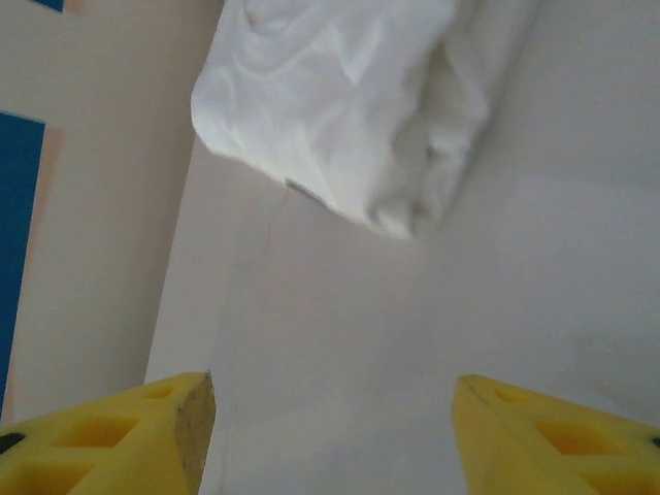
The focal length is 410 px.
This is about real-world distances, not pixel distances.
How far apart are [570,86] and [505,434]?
0.159 m

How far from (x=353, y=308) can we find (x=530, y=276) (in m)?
0.106

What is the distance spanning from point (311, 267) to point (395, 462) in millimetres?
129

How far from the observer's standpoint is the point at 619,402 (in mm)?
147

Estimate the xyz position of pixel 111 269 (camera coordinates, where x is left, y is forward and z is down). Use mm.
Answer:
(257, 479, 26)

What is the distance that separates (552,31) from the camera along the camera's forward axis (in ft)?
0.578

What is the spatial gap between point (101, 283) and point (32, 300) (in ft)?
0.225

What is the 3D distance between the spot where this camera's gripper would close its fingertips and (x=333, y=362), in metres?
0.166

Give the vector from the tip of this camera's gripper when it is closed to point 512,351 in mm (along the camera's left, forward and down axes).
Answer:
(-79, 83, 12)

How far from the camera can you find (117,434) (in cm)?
7.3

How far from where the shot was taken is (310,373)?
27.0 centimetres

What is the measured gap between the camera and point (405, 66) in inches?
6.34

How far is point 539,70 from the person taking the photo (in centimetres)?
17.9

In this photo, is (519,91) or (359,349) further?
(359,349)

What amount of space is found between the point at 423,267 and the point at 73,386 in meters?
0.476

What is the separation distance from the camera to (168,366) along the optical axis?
434 mm

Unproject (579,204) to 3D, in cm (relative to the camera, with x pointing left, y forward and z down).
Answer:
(-10.2, 16.3, -1.7)

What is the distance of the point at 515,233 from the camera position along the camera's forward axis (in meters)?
0.180

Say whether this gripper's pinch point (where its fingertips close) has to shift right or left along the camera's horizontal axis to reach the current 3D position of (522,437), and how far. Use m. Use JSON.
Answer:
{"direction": "right", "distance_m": 0.030}

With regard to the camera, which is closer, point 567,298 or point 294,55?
point 567,298

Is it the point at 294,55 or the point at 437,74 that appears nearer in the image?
the point at 437,74

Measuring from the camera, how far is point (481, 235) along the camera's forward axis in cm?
19.2

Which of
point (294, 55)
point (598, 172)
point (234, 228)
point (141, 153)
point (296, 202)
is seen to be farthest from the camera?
point (141, 153)

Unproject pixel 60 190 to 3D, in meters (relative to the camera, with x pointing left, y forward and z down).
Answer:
(0.285, 0.428, -0.061)

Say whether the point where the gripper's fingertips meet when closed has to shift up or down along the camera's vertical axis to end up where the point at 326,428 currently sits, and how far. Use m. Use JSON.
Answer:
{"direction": "down", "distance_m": 0.081}

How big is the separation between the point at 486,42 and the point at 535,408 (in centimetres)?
18.4

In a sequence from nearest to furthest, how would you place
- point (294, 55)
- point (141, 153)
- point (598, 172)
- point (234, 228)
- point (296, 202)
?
point (598, 172) → point (294, 55) → point (296, 202) → point (234, 228) → point (141, 153)
